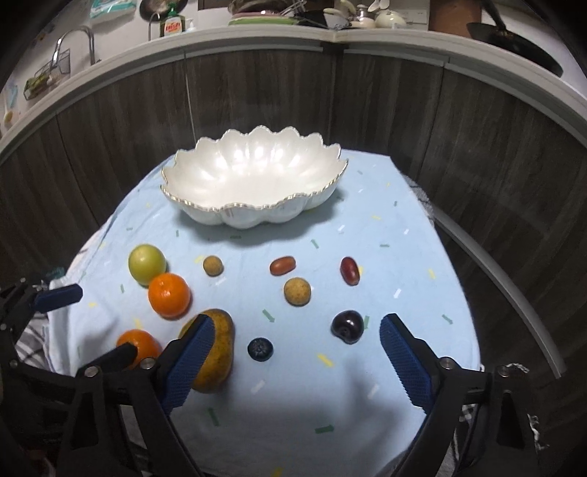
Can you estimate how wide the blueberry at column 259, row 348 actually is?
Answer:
0.021 m
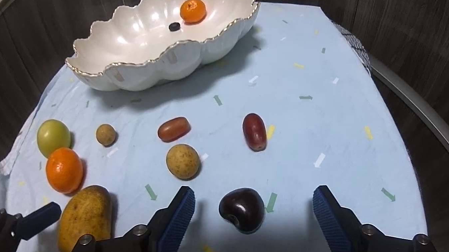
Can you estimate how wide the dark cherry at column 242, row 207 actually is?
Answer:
0.029 m
